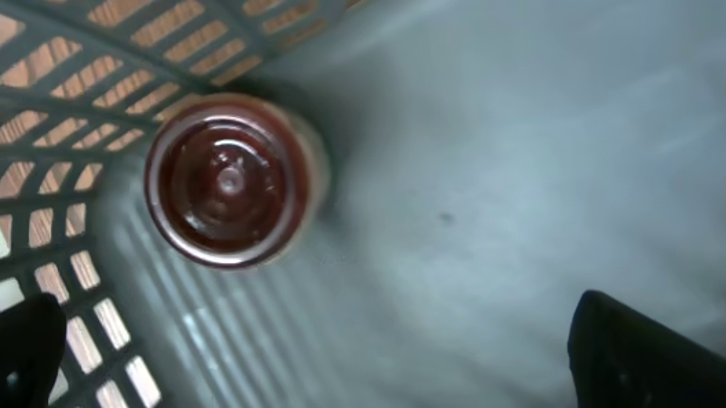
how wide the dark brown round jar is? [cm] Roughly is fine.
roughly 7 cm
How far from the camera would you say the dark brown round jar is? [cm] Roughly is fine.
roughly 18 cm
